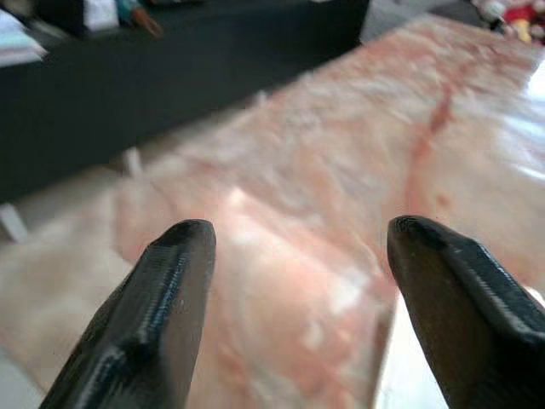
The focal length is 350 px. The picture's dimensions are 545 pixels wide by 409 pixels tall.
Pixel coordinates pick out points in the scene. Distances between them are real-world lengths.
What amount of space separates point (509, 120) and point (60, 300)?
43.2 cm

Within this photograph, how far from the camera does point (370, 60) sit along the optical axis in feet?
1.453

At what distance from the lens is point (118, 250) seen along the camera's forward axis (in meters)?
0.180

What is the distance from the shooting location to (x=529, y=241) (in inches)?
9.21

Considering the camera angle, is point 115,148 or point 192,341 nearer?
point 192,341

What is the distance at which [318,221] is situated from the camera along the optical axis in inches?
8.67

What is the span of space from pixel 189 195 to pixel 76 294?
0.086 metres

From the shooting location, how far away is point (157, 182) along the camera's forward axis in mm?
225

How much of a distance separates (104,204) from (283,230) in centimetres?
10.9

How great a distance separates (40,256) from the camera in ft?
0.562

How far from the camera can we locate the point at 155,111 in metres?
0.939

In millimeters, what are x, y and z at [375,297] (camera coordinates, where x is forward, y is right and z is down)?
(181, 52, 50)

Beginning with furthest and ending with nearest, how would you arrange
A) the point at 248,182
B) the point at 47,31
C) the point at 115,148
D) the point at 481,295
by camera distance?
1. the point at 115,148
2. the point at 47,31
3. the point at 248,182
4. the point at 481,295

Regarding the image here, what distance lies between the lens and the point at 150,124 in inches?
37.50

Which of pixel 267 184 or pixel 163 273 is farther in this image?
pixel 267 184

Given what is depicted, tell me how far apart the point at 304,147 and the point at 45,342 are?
0.210 meters

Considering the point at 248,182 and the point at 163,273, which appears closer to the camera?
the point at 163,273

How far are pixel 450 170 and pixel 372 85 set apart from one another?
0.504 feet

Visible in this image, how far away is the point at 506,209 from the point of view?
0.257 metres

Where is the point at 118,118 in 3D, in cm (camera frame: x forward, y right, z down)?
(86.4, -40.3, -21.8)

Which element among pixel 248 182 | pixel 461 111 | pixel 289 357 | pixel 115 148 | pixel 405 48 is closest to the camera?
pixel 289 357

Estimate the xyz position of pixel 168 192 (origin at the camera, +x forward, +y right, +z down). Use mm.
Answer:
(218, -70, -7)

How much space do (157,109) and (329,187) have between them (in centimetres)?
82.3
